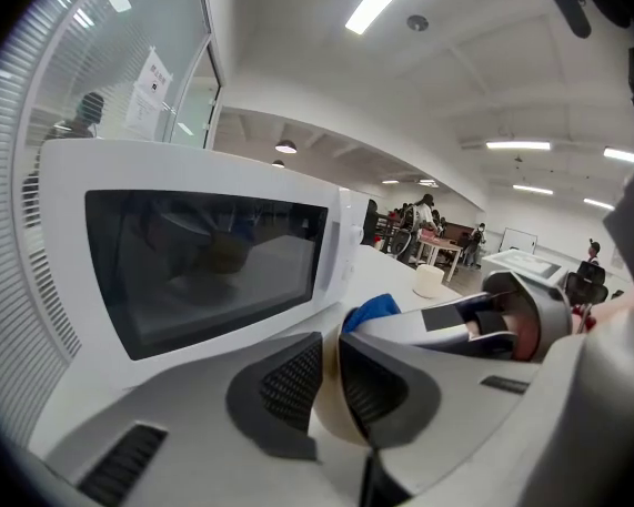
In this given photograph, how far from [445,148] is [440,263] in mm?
2485

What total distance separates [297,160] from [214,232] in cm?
404.8

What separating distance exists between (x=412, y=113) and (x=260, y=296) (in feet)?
12.404

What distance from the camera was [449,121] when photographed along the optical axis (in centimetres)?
226.3

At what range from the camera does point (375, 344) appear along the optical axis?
0.084 m

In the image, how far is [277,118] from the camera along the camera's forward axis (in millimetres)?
2137

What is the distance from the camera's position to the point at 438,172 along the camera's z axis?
2.915m

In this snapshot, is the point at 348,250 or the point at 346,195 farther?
the point at 348,250

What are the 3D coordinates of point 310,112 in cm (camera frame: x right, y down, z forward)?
(-11.3, -219.7, 214.1)

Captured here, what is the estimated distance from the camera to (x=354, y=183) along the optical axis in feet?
13.078

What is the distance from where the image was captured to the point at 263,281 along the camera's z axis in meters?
0.212

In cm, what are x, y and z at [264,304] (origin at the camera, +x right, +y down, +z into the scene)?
(-7.3, 7.1, 22.3)

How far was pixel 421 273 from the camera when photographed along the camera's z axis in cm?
48.9

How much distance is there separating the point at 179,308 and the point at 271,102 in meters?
2.942

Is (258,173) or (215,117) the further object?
(215,117)

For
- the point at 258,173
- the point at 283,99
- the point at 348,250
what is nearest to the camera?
the point at 258,173

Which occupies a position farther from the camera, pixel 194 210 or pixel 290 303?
pixel 290 303

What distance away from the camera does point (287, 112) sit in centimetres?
206.2

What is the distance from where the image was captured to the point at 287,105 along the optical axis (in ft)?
6.598

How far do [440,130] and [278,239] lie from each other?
4.172 metres

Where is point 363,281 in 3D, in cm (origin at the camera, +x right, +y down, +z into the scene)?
(14.9, 8.9, 52.1)

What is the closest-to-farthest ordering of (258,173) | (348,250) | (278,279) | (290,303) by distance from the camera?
(258,173), (278,279), (290,303), (348,250)

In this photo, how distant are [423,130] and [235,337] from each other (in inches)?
156.53
